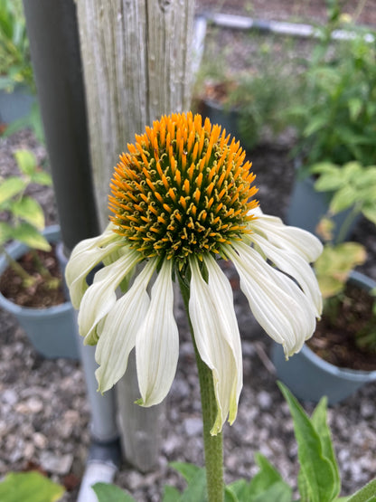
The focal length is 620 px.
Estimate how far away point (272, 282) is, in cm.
16.9
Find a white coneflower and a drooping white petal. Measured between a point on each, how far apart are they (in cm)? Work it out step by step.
White coneflower: at (188, 243), depth ≈ 17.3 cm
Drooping white petal: at (216, 337), depth ≈ 16.3 cm
Offset in the image plane ≈ 2.6 cm
Depth offset = 17.3 - 16.3 = 1.0 cm
Total distance = √(offset in the image plane² + depth offset²) = √(2.6² + 1.0²) = 2.8 cm
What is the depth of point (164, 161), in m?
0.18
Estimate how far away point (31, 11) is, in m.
0.20
